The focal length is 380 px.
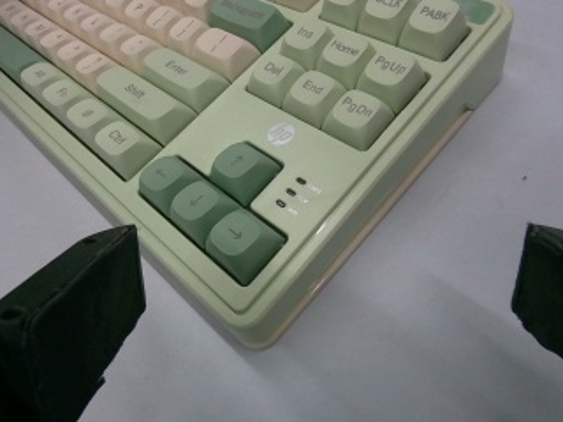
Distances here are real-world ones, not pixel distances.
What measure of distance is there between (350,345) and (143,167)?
0.096 m

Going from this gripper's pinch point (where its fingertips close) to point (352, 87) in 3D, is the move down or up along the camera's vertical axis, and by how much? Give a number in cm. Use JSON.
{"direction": "up", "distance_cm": 5.2}

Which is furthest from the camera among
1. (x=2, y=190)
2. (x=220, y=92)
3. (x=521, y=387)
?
(x=2, y=190)

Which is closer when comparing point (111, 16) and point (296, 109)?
point (296, 109)

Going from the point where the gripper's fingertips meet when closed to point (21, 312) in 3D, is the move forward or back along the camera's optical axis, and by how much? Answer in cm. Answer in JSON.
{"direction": "back", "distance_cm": 5.2}

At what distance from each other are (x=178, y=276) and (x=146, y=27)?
0.413ft

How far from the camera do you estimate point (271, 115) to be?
5.47 inches

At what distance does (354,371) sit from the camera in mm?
113

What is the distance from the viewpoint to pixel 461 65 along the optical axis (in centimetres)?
13.1

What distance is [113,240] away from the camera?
8.2 centimetres

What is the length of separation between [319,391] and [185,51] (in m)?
0.143

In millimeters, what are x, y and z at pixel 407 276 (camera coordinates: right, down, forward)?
(41, 22, 125)

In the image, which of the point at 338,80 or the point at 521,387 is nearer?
the point at 521,387

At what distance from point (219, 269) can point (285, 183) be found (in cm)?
3.4

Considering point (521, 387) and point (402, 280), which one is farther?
point (402, 280)

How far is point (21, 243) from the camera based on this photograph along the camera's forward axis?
163 millimetres

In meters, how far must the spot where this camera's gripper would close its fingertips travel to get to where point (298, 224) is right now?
0.009

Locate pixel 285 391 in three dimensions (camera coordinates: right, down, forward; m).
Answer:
(0.001, 0.054, 0.114)

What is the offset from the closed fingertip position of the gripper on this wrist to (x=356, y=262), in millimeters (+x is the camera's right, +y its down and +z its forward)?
(14, 9, 18)

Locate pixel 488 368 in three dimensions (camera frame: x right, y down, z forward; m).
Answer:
(0.059, 0.045, 0.106)

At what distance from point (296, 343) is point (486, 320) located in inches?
2.29

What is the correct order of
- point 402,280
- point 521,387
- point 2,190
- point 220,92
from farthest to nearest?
point 2,190 > point 220,92 > point 402,280 > point 521,387

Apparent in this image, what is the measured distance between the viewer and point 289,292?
0.367 ft

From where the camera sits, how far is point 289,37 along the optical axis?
0.480 ft

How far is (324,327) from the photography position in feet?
0.397

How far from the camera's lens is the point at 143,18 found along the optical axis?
0.598 feet

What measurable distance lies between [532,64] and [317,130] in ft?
0.357
